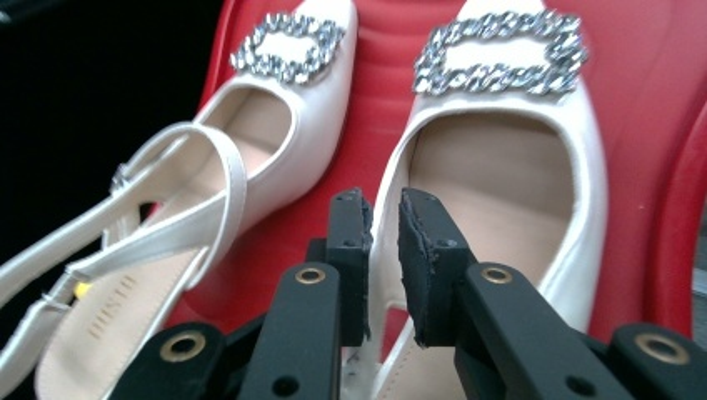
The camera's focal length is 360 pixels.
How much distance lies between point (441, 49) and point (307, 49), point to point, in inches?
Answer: 2.5 inches.
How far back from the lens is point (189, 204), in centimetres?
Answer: 18.9 centimetres.
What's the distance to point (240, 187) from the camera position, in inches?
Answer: 5.8 inches.
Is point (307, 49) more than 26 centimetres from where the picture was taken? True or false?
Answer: False.
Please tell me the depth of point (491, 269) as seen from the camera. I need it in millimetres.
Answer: 74 millimetres.
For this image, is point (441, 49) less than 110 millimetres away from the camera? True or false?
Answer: False.
